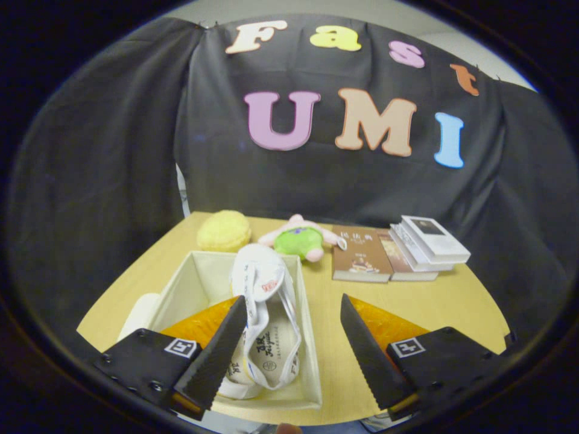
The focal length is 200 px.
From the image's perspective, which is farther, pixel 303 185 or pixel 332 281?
pixel 303 185

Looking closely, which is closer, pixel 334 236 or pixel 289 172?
pixel 334 236

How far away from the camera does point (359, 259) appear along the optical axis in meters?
0.511

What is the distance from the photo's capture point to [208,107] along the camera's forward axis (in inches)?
27.32

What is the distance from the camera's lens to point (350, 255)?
52.9 cm

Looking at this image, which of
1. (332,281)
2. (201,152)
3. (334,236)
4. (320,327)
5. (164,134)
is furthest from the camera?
(201,152)

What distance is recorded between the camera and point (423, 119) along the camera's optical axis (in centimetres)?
62.0

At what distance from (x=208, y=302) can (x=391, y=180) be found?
84.9 centimetres

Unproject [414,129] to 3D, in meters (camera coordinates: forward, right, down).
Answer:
(0.656, 0.538, -0.451)

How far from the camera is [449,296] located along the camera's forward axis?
1.226ft

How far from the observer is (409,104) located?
0.603 m

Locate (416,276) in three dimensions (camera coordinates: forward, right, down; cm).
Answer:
(45.1, 35.7, 19.0)

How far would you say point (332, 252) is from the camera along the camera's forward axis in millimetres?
580

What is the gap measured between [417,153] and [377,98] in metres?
0.329

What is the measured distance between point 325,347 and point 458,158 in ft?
3.419

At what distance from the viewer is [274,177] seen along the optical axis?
0.846 m

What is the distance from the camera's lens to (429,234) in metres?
0.530

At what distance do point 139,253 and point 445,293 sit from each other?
1.141m

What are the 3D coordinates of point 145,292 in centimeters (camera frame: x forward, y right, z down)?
(39.2, -39.6, 22.8)

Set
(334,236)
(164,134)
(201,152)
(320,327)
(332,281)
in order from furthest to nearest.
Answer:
(201,152)
(164,134)
(334,236)
(332,281)
(320,327)

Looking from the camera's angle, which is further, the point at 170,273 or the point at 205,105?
the point at 205,105

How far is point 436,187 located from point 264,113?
86.7cm

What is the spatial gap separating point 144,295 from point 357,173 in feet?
2.985
